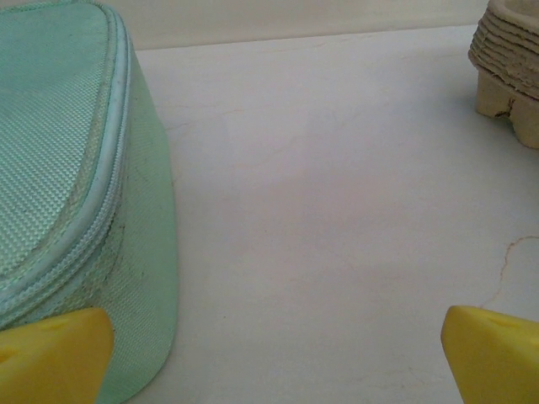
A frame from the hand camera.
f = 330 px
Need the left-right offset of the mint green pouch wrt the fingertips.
Left 5.3 cm.
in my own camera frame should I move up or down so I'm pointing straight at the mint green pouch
Up.
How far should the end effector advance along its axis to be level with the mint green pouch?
Approx. 1.1 cm.
